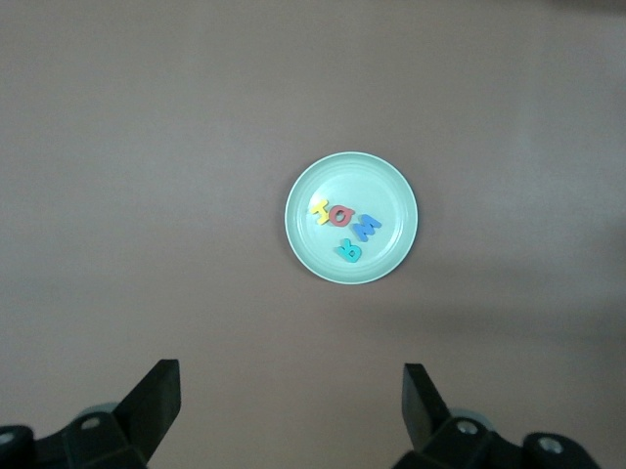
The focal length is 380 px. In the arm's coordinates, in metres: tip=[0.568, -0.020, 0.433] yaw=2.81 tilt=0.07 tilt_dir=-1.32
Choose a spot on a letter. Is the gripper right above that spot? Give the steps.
Letter: pixel (364, 230)
Where the gripper would land: (320, 271)
Offset right in the picture ≈ 0.069 m
Offset up in the picture ≈ 0.062 m
Picture right, in the arm's axes = (cos(yaw), sin(yaw)) = (cos(2.81), sin(2.81)) = (-0.946, 0.326)
Picture up, in the arm's axes = (-sin(yaw), cos(yaw)) = (-0.326, -0.946)
Move = offset right × picture right + offset up × picture up = 0.069 × (-0.946, 0.326) + 0.062 × (-0.326, -0.946) = (-0.085, -0.036) m
Goal = tip + move = (0.568, -0.020) + (-0.085, -0.036) = (0.483, -0.056) m
Length of the move = √((-0.085)² + (-0.036)²) = 0.092 m
Lined up (within 0.02 m)? 0.092 ≥ 0.02, so no
